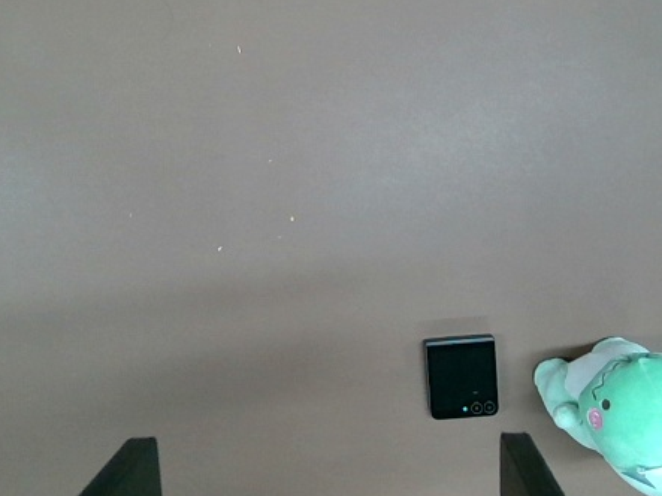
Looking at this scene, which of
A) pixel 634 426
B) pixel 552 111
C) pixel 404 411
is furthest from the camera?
pixel 404 411

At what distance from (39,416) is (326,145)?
16.50 inches

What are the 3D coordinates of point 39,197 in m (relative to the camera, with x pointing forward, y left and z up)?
(0.614, 0.300, 0.052)

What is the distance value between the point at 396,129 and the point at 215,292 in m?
0.25

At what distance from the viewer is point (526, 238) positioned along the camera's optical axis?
1.900 ft

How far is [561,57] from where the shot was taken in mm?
559

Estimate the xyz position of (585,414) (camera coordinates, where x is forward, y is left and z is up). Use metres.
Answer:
(0.459, -0.207, -0.136)

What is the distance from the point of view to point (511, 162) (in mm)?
573

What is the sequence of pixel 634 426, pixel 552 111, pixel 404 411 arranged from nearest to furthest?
pixel 634 426 < pixel 552 111 < pixel 404 411

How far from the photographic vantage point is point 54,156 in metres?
0.61

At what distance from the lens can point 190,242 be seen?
607 millimetres

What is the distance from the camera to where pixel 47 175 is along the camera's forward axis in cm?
61.1

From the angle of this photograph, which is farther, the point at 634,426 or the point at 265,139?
the point at 265,139

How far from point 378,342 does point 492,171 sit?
0.693 feet

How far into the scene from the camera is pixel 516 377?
0.59 metres

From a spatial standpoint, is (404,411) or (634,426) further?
(404,411)

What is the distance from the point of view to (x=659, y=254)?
569mm

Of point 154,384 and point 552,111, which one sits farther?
point 154,384

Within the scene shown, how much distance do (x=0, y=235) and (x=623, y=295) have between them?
64.9cm

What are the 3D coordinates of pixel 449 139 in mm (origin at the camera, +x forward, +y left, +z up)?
(576, -120, 110)

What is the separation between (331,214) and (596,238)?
0.27 meters

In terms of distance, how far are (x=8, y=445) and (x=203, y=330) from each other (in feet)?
0.82

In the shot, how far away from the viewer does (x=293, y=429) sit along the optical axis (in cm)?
61.6
